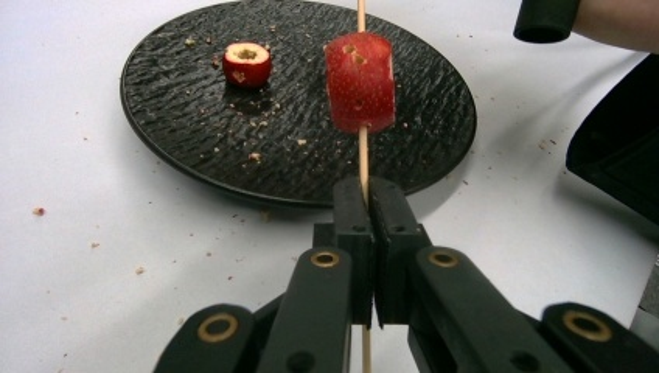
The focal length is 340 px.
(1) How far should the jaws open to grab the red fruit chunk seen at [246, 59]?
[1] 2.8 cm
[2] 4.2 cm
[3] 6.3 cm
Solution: 1
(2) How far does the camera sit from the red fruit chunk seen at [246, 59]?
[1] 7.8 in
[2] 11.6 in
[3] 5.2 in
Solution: 1
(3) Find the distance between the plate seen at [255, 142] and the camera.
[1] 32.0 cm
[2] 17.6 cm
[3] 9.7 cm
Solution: 2
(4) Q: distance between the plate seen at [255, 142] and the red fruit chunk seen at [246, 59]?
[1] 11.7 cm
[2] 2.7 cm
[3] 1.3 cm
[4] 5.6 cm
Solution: 4
